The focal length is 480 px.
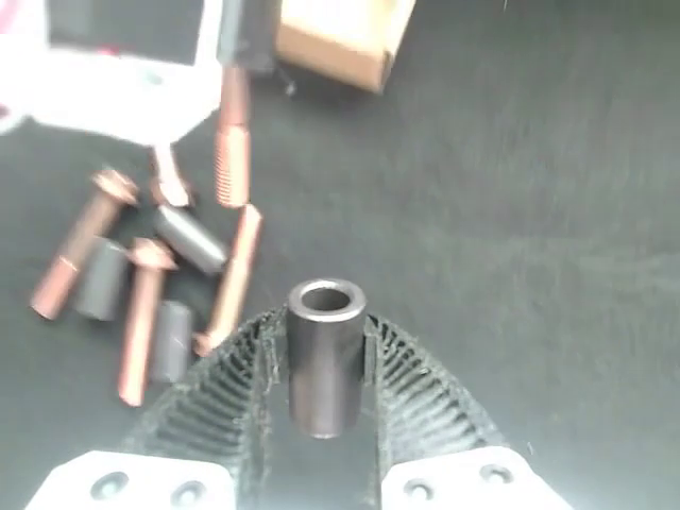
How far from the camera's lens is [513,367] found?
241mm

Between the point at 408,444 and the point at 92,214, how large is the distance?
0.21 m

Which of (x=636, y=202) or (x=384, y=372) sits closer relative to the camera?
(x=384, y=372)

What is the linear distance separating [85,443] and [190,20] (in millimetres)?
225

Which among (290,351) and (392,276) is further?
(392,276)

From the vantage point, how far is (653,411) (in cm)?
23.6

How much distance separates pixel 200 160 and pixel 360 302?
16.7 centimetres

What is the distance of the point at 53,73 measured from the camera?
0.26 metres

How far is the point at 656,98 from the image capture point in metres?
0.26

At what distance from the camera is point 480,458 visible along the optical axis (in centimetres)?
7.9

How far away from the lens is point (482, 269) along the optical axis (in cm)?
24.7

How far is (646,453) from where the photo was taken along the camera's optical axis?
0.23 meters

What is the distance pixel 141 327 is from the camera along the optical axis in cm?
24.1

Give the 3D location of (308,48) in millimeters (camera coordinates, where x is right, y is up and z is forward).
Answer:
(-13, 100, 242)

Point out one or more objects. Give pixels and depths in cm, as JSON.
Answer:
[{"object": "dark held sleeve", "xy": [324, 357], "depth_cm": 11.6}]

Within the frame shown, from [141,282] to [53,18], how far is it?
0.516ft

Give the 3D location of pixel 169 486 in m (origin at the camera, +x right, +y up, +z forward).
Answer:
(-0.025, -0.035, 0.072)
